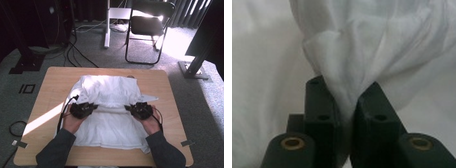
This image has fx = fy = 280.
The camera sees the garment at (x=376, y=7) at a depth of 0.103 metres.
Of the spot at (x=259, y=106) and the spot at (x=252, y=16), the one farther from the camera is the spot at (x=252, y=16).
When the spot at (x=301, y=101) and the spot at (x=438, y=52) are compared by distance to the camera, the closer is the spot at (x=438, y=52).
The garment at (x=376, y=7) and the spot at (x=408, y=3) are 0.017 metres apart.
distance from the spot at (x=241, y=72) to the spot at (x=252, y=16) is roughly 0.094 metres
